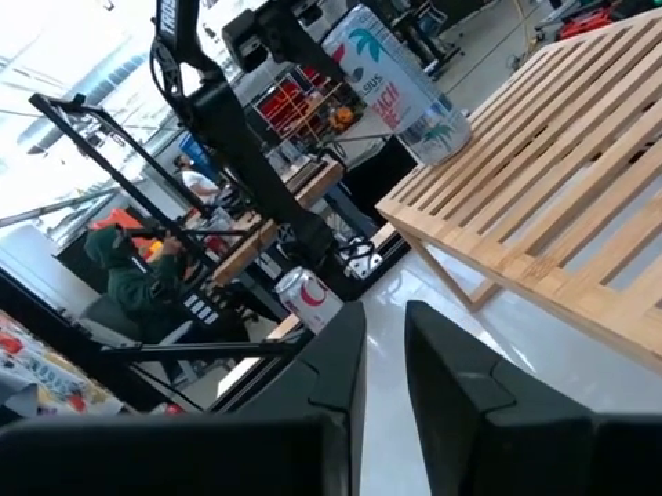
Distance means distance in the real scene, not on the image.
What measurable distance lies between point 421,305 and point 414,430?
385 mm

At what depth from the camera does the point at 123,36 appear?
452.7cm

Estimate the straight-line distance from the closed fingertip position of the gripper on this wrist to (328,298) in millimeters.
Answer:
589

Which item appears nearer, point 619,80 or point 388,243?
point 619,80

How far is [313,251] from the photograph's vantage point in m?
0.741

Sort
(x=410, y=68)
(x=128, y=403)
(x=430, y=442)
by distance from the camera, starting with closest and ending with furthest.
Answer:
(x=430, y=442), (x=410, y=68), (x=128, y=403)

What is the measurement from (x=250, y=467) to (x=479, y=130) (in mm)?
428

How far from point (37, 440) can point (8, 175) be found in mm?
5514

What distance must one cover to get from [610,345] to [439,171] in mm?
267

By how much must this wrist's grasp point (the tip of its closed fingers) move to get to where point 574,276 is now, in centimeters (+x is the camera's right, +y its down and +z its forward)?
(9.3, -0.6, 8.5)

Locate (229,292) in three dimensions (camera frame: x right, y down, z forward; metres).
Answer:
(-0.576, 0.255, 2.585)

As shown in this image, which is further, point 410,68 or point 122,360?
point 122,360

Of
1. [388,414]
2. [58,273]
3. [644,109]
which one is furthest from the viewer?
[58,273]

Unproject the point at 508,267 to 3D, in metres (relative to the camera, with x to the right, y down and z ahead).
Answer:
(0.094, 0.011, 0.235)

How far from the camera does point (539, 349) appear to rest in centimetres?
40.1

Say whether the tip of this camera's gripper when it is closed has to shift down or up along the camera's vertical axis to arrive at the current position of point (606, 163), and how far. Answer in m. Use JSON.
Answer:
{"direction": "up", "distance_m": 0.065}

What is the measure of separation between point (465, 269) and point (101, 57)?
5.074m

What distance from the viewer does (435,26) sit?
507.9 centimetres

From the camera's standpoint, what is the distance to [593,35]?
39.2 centimetres

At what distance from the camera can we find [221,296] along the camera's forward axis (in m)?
2.570

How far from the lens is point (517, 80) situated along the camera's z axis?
448mm

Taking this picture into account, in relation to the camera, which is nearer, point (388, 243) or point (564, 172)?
point (564, 172)

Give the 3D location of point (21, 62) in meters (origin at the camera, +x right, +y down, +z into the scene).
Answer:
(-3.008, -1.805, 4.434)

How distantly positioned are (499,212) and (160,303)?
2.567 m

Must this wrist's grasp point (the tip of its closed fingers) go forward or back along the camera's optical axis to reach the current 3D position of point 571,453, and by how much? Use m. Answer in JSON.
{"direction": "back", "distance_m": 0.068}

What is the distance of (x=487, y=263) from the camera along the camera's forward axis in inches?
9.88

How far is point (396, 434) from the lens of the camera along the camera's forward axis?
0.455 metres
